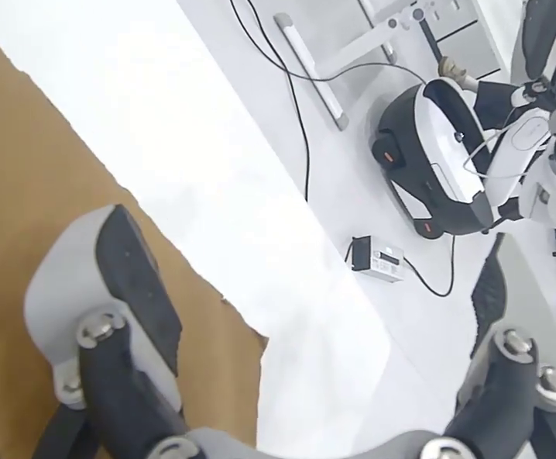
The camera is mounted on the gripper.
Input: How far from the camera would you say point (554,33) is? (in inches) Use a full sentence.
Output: The range from the camera to point (554,33) is 8.2 inches.
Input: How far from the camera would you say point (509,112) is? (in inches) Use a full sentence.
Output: The range from the camera to point (509,112) is 61.2 inches.
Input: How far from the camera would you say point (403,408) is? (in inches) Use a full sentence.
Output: The range from the camera to point (403,408) is 60.9 inches.
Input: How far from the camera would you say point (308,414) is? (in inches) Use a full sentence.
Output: The range from the camera to point (308,414) is 14.1 inches.
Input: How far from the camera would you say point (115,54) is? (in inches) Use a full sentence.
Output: The range from the camera to point (115,54) is 11.0 inches.
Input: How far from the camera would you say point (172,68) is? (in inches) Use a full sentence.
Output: The range from the camera to point (172,68) is 12.3 inches.
